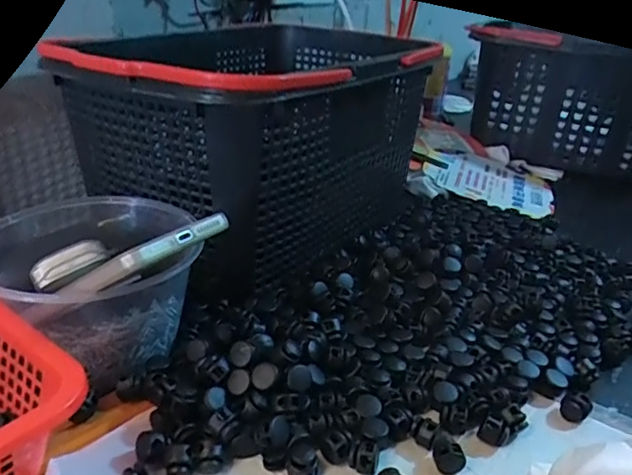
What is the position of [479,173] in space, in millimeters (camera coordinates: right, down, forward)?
(222, -87, 736)

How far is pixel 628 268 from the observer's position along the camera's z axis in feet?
1.687

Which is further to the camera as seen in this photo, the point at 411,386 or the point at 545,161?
the point at 545,161

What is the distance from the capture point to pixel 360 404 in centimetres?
32.8

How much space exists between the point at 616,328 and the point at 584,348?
0.046m

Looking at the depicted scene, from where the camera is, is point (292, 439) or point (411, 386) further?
point (411, 386)

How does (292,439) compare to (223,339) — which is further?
(223,339)

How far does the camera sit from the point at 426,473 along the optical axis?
0.303 meters

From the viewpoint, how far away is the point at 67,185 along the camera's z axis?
0.550 m

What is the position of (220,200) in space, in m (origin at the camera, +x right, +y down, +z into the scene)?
(-0.069, -0.027, 0.390)

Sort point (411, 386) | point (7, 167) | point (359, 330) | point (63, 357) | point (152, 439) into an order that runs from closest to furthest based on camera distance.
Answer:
point (63, 357) < point (152, 439) < point (411, 386) < point (359, 330) < point (7, 167)

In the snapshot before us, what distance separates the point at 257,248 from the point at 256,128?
9.8 centimetres

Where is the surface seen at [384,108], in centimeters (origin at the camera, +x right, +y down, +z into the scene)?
(6.4, -12.0, 50.5)

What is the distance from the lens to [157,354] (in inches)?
14.45

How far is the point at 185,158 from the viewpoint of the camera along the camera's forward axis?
0.385m

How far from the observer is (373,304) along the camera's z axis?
16.51 inches

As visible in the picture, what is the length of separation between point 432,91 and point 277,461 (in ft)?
2.727

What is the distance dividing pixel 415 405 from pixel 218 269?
18.2 cm

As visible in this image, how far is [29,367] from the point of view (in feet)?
0.927

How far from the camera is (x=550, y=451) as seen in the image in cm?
32.5

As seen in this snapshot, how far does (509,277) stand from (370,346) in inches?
6.81

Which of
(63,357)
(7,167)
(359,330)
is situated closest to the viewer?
(63,357)

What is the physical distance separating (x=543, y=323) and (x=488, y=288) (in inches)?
2.25
